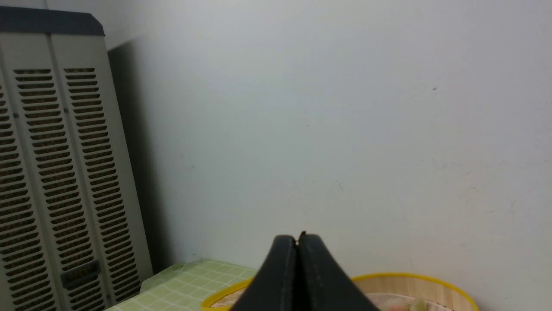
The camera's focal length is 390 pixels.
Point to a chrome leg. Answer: no chrome leg in this image
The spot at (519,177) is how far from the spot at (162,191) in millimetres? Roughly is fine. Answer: approx. 953 mm
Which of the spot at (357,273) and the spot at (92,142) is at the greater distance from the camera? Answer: the spot at (92,142)
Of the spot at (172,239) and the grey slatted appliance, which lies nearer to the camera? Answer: the grey slatted appliance
